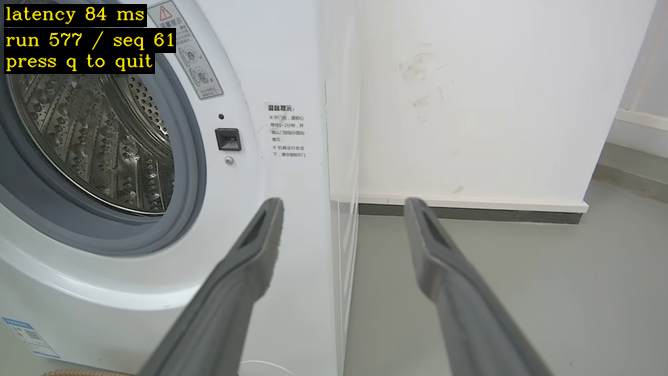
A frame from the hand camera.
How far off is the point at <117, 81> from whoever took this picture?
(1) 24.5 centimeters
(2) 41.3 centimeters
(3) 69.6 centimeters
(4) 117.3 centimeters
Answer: 3
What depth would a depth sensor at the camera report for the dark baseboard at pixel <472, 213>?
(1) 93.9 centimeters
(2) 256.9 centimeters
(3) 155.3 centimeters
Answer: 1
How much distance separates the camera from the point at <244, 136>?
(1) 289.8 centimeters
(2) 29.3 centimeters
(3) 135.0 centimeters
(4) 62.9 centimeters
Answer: 2
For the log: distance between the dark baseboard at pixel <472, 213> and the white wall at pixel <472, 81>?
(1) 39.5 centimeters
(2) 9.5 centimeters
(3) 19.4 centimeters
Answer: 1
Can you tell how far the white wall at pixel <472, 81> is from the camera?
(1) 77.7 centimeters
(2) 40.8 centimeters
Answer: 1
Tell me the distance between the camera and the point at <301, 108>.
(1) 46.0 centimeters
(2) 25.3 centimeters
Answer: 2
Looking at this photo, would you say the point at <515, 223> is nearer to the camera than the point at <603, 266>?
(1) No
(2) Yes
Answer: 1
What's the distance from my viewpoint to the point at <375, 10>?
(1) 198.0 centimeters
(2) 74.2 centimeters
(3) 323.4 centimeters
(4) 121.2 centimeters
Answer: 2
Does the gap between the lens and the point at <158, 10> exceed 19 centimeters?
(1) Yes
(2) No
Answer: 1
